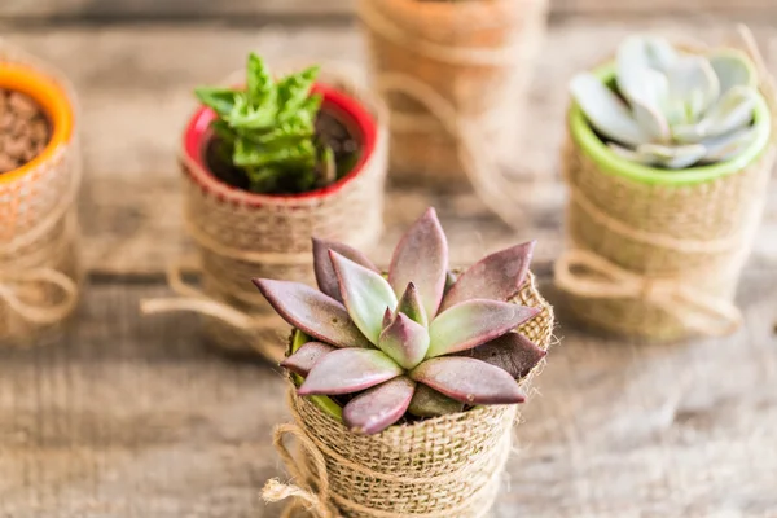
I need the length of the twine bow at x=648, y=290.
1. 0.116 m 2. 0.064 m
2.
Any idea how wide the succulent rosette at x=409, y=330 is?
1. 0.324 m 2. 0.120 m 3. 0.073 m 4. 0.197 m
3.
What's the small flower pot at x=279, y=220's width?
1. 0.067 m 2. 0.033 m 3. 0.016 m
1.
